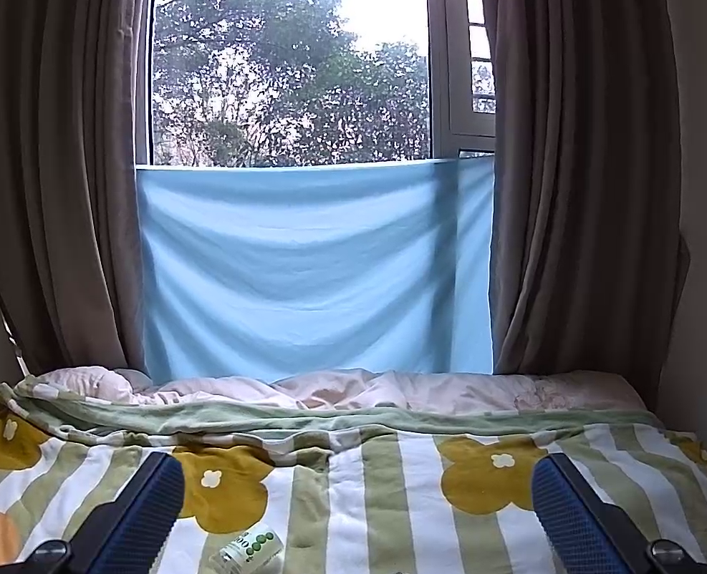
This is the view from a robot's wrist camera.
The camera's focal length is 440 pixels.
If I'm looking through this camera, how far away is the surface at column 253, row 130?
=> 1175 mm
From where this photo was taken, how far away is the surface at column 514, row 500?
=> 660 mm
what is distance of the surface at column 157, row 394 to the camera
=> 969 mm
How far does the camera sit from the surface at column 576, row 82?
=> 859 mm
